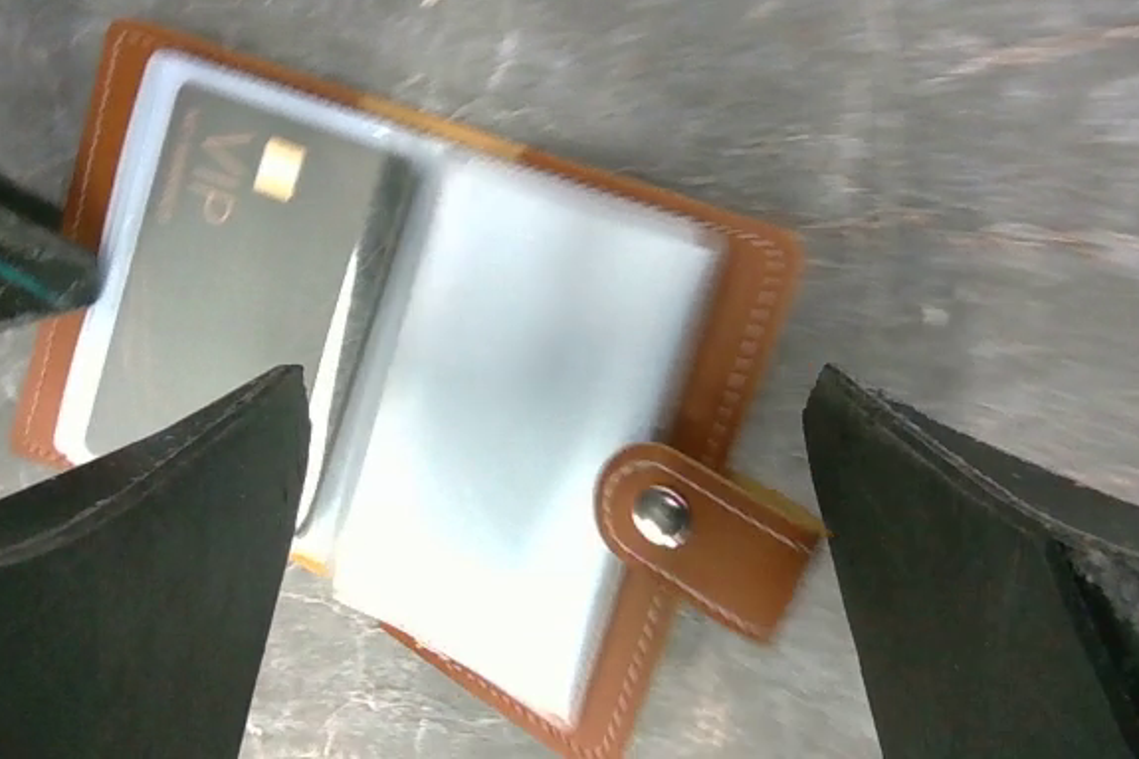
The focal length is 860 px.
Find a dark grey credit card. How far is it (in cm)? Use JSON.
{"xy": [282, 199], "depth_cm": 18.2}
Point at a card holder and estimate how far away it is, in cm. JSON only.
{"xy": [725, 561], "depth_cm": 13.5}
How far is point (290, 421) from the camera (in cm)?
13.6
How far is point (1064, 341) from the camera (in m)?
0.165
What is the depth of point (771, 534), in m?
0.134
